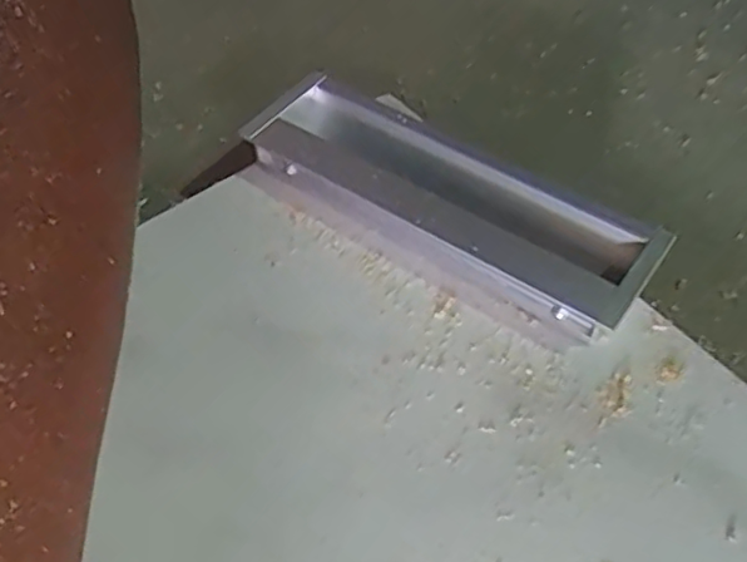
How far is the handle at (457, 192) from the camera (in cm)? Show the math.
Opposite edges: (248, 122), (636, 298)
True size ≈ 12.9 cm
Size in the image = √((636 − 248)² + (298 − 122)²) = 426 px
Focal length ≈ 760 px
Distance from the camera = focal length × true size ÷ size in the image = 760 × 12.9 ÷ 426 = 23.0 cm
